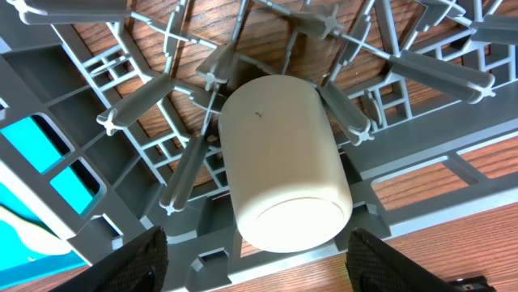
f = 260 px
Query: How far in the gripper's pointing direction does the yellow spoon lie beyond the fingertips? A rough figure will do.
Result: ~13 cm
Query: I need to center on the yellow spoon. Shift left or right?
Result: Left
